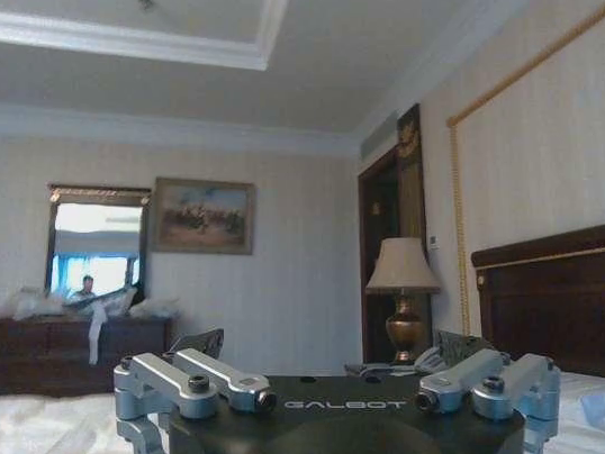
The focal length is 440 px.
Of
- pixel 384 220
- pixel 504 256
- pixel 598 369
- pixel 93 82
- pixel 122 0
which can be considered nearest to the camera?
pixel 598 369

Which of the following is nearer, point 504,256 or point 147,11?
point 504,256

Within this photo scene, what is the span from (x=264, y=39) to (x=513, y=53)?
147.1 centimetres

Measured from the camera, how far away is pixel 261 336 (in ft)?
11.88

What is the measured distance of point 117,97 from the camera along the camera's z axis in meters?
3.32

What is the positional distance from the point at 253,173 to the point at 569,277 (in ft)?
8.97

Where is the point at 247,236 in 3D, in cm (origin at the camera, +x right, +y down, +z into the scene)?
(-46.0, 8.3, 374.3)

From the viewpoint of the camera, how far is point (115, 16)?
8.555 feet

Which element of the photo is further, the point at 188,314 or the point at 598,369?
the point at 188,314

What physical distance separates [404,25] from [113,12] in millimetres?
1684

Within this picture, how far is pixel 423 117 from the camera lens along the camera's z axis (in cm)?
289.1

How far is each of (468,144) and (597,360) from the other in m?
1.29

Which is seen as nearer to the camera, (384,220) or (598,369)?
(598,369)

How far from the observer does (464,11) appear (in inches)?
93.90

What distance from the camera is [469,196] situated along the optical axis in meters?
2.35

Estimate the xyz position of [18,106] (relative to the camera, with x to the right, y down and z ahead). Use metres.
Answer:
(-2.211, -0.942, 3.454)

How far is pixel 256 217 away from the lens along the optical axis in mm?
3794

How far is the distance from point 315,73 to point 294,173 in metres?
1.08

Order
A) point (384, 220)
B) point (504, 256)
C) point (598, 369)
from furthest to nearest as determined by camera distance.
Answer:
point (384, 220) → point (504, 256) → point (598, 369)

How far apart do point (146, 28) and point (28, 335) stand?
2078 mm

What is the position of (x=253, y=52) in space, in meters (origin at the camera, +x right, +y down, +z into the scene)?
(-0.321, -1.154, 2.929)

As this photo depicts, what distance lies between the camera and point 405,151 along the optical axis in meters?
3.08

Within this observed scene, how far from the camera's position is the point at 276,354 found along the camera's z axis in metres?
3.62
